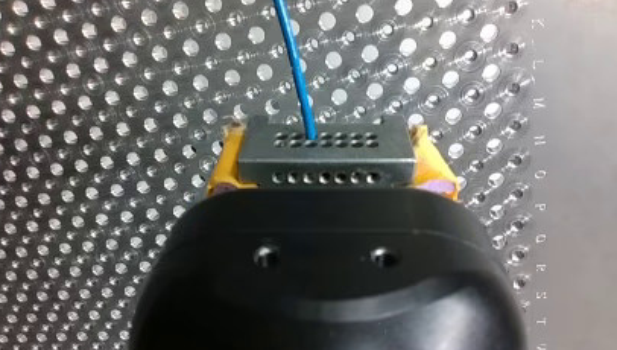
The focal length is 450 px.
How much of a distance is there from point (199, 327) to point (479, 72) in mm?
213

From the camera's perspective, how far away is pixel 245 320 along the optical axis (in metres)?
0.068

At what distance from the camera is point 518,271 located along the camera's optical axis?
276 mm

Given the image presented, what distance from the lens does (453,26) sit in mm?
233

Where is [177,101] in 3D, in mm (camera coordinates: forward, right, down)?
(277, -80, -45)

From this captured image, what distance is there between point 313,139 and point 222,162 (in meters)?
0.027

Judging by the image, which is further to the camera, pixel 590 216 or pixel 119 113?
pixel 119 113

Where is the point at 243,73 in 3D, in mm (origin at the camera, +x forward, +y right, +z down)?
(263, -37, -58)

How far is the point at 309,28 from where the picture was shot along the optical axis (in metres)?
0.247

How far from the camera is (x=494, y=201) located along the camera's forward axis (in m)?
0.263

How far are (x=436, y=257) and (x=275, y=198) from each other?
0.032 meters

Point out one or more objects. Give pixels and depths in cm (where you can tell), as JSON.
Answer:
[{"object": "blue cable", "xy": [294, 63]}, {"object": "grey connector", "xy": [327, 149], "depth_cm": 12.5}]

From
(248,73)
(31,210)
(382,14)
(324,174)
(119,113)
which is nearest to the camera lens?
(324,174)

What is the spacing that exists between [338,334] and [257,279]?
1.5cm

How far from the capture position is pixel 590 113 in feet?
0.773

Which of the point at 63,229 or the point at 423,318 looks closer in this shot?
the point at 423,318

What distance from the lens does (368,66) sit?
0.248 meters

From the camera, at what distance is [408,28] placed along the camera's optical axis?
23.8 centimetres
